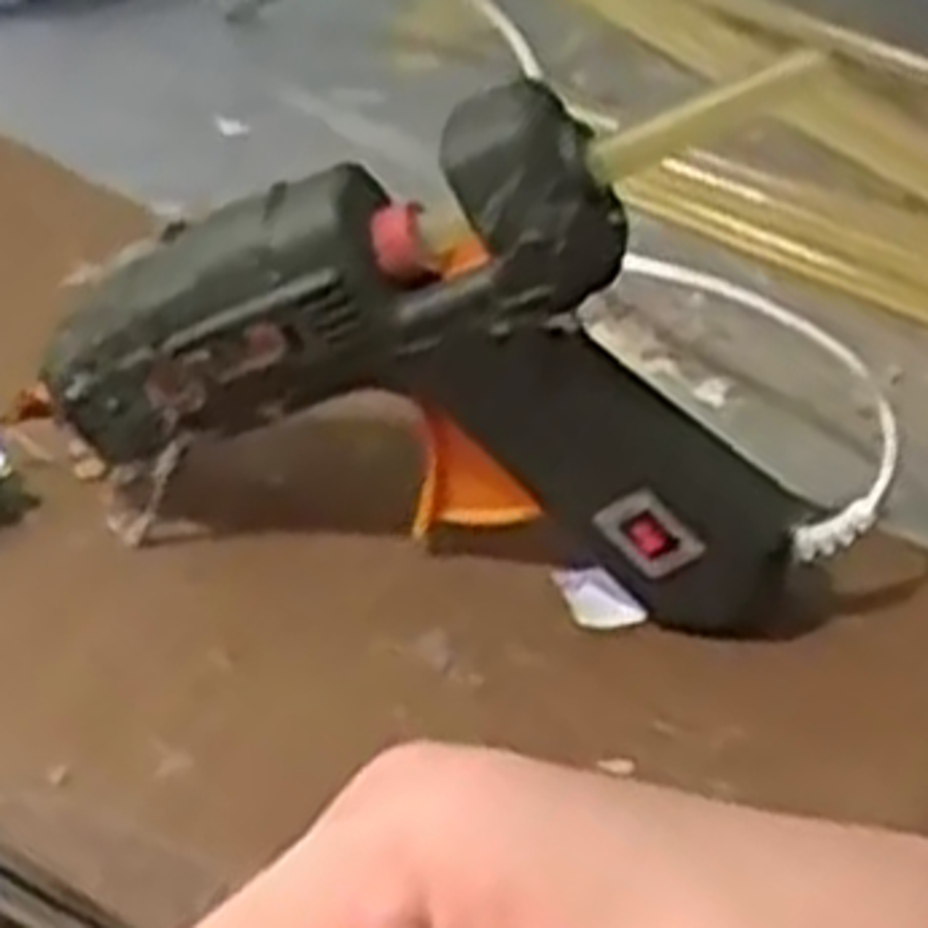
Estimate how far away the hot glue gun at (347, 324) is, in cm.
53.6
